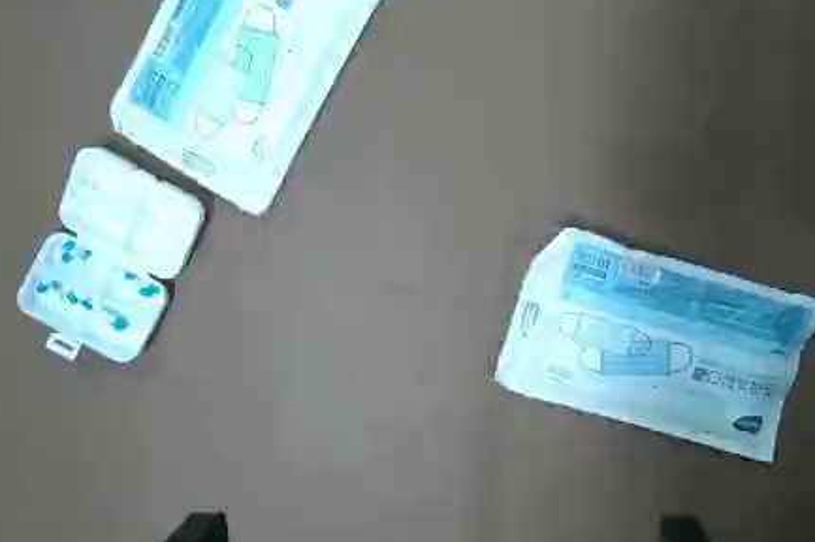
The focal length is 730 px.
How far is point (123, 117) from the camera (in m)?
0.588
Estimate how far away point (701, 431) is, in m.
0.615
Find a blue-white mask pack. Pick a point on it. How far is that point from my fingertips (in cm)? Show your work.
Where the fingertips would meet: at (448, 527), depth ≈ 15.6 cm
Blue-white mask pack: at (661, 341), depth ≈ 59.7 cm
Ahead = object depth - fingertip depth = 59.7 - 15.6 = 44.1 cm
Right of the fingertips ≈ 15.1 cm
Down from the fingertips ≈ -0.9 cm
Total distance = √(ahead² + right² + down²) = √(44.1² + 15.1² + (-0.9)²) = 46.6 cm
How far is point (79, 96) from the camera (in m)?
0.594
